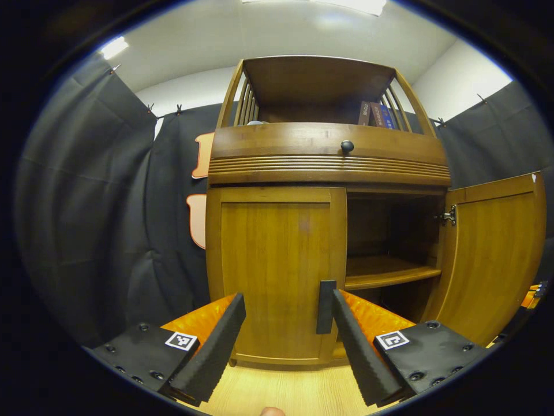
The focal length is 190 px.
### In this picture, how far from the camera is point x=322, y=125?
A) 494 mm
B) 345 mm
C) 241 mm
B

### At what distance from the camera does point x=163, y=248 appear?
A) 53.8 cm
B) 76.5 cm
B

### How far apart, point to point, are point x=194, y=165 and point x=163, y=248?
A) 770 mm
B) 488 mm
B

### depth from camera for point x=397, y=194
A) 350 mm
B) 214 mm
A

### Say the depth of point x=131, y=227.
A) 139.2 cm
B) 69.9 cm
B

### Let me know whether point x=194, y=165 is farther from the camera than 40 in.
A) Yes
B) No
B

